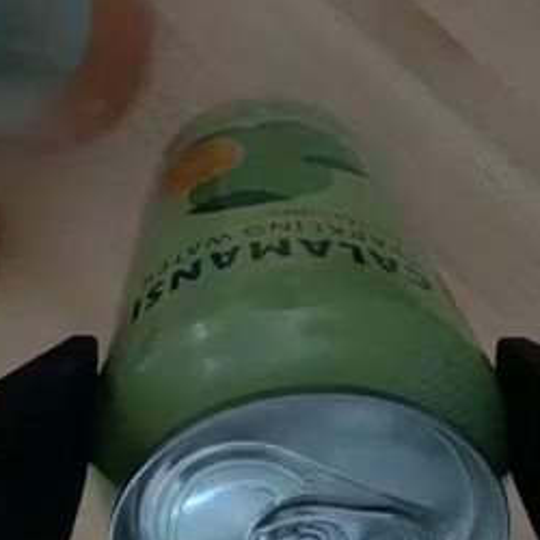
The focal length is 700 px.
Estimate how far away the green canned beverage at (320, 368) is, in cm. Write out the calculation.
Physical span: about 5.5 cm
Opposite edges: (104, 368), (493, 368)
Span in the image = 493 - 104 = 389 px
Depth = focal length * physical span / span in the image = 700 * 5.5 / 389 = 9.9 cm
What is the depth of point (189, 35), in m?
0.215
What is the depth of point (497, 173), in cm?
20.7
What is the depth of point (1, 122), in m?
0.155
